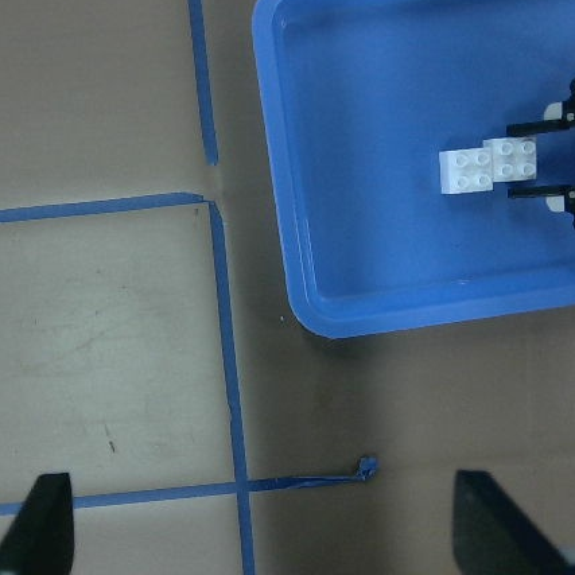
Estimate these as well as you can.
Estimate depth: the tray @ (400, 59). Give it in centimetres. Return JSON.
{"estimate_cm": 47.2}
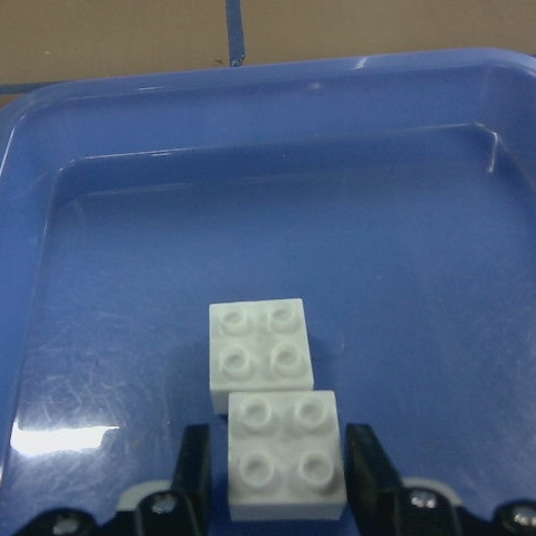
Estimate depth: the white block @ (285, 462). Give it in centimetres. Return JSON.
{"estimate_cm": 14.2}
